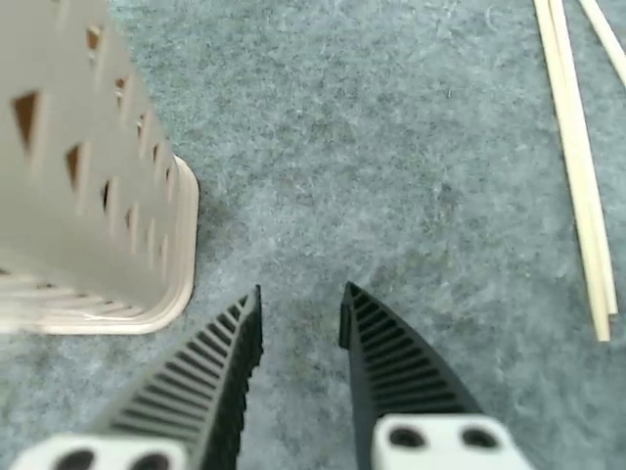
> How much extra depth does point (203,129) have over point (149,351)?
25 mm
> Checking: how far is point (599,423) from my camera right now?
155 mm
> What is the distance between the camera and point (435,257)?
170 mm
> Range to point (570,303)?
166 mm
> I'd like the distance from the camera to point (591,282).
168 mm
